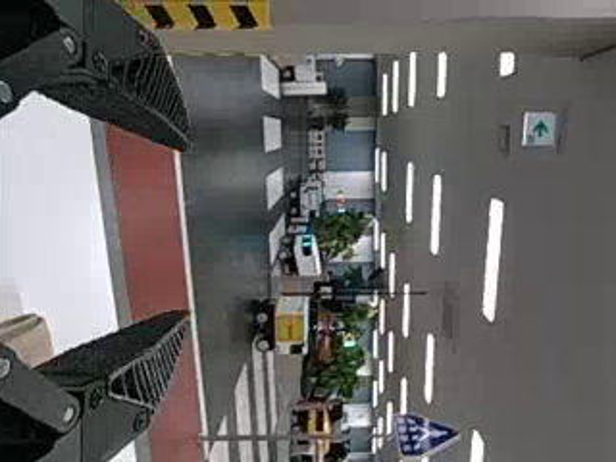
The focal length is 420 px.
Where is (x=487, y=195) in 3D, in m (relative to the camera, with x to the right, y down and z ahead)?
(1.929, -0.382, 4.306)

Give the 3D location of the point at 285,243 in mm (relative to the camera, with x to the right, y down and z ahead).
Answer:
(-407, 240, 8132)

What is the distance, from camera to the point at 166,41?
2.25 meters

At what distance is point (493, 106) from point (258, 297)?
3.86 m

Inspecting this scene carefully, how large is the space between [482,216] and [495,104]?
1.20m

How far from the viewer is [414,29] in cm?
202.4

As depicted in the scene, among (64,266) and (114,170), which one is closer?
(64,266)

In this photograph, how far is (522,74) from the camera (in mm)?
3428

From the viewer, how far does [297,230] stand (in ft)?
30.26

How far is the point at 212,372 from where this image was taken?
12.729ft

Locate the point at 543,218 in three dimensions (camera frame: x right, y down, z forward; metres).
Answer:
(1.843, -0.098, 3.097)

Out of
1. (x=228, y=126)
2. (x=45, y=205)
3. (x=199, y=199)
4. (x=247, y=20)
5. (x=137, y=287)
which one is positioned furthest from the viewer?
(x=228, y=126)

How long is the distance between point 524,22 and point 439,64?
468.6 centimetres

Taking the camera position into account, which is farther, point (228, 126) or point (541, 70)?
point (228, 126)

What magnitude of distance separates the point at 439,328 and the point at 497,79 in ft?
12.69

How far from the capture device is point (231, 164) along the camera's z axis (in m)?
4.67

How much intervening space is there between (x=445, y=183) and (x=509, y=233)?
7.709ft

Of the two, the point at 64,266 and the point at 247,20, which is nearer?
the point at 64,266

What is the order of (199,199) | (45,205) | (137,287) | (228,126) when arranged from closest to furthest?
(45,205)
(137,287)
(199,199)
(228,126)

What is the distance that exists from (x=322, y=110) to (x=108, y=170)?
1118.3 cm

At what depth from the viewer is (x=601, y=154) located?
7.789 feet

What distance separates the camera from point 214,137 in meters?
4.05

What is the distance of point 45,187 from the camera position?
1.406ft
